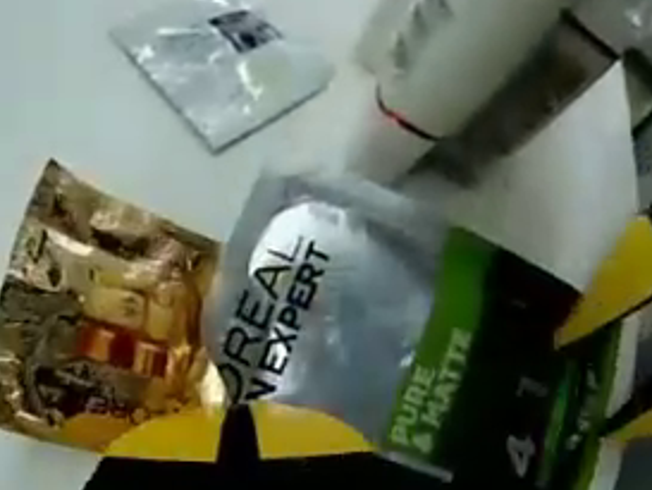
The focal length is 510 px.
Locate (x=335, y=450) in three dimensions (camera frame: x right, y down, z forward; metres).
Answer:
(0.003, 0.038, 0.088)

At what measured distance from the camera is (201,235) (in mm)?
138

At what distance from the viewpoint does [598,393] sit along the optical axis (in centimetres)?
16.2

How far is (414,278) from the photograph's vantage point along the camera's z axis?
0.523 ft

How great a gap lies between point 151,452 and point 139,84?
11.7cm

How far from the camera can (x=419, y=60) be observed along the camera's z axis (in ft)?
0.413

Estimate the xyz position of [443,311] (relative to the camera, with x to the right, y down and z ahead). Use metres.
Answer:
(0.038, 0.022, 0.159)

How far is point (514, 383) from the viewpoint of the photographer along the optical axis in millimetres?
161

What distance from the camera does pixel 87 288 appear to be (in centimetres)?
11.6

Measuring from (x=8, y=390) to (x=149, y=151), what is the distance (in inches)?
3.17

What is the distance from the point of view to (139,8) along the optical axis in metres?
0.163

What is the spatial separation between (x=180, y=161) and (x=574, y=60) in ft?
0.394

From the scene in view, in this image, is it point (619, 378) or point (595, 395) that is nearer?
point (595, 395)

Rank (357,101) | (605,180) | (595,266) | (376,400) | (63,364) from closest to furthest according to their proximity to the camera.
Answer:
(63,364) < (376,400) < (357,101) < (595,266) < (605,180)

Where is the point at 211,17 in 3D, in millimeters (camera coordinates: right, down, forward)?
(-41, -85, 173)

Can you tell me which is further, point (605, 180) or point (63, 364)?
point (605, 180)

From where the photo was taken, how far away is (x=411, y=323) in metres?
0.153

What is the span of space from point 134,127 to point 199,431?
0.315 ft

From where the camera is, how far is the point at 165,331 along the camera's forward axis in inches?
4.86

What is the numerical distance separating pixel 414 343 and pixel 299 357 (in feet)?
0.121

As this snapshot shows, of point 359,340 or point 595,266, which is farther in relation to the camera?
point 595,266

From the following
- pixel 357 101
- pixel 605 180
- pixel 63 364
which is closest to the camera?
pixel 63 364

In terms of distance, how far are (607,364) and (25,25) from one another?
0.803 ft
